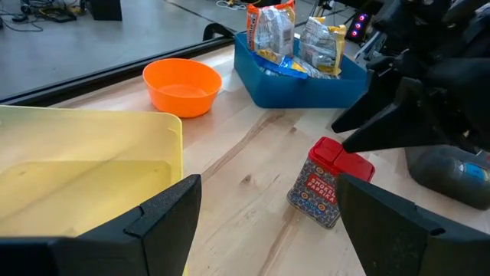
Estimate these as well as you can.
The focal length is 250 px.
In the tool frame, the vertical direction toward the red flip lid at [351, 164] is down.
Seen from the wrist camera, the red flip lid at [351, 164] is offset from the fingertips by 96 mm to the right.
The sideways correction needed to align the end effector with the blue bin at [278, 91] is 42 mm to the right.
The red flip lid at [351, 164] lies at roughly 254 mm from the camera.
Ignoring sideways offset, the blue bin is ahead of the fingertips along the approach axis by 337 mm.
